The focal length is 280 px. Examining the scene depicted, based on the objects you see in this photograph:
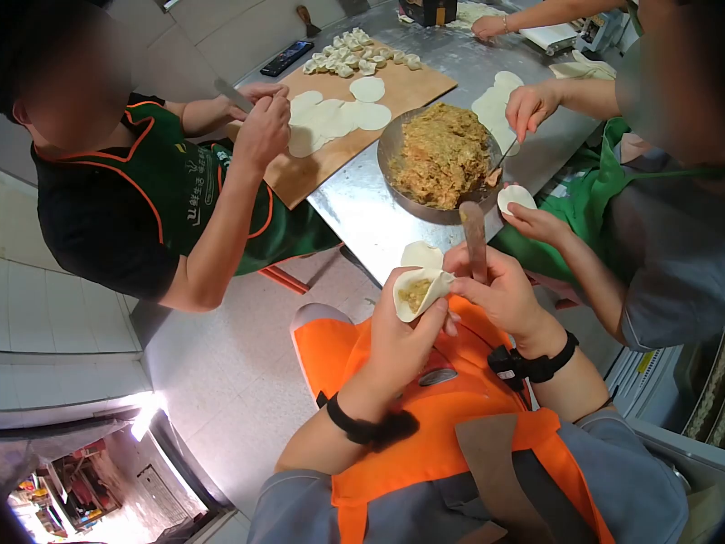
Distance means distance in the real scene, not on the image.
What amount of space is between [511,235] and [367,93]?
0.46 metres

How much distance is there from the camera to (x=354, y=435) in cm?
28.1

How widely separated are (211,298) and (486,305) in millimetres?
398

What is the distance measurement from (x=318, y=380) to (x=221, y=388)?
2.774ft

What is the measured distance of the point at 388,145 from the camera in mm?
467

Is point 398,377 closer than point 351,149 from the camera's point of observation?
Yes

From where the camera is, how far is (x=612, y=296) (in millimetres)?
307

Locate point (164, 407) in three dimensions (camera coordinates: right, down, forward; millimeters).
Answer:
(-1076, 713, 1085)

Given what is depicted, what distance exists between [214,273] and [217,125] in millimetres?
331

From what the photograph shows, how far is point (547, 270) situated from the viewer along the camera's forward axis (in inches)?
20.53

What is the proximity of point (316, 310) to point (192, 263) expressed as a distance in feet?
1.20

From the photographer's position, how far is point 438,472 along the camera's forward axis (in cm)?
20.1

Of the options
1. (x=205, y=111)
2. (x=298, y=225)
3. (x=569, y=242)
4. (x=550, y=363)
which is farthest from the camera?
(x=298, y=225)

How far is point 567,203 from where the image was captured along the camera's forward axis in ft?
1.57

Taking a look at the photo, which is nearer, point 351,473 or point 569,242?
point 351,473

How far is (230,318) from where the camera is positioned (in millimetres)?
1150

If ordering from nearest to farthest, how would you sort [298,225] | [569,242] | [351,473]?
[351,473], [569,242], [298,225]

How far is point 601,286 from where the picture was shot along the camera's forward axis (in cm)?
31.9

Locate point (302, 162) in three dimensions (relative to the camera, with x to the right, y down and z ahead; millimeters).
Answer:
(-123, -222, 525)

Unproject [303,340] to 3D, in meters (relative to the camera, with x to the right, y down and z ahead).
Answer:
(-0.138, 0.157, 0.625)

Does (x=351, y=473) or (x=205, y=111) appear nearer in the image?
(x=351, y=473)

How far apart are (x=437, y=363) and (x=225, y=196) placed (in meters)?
0.43

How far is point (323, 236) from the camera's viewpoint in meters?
0.78
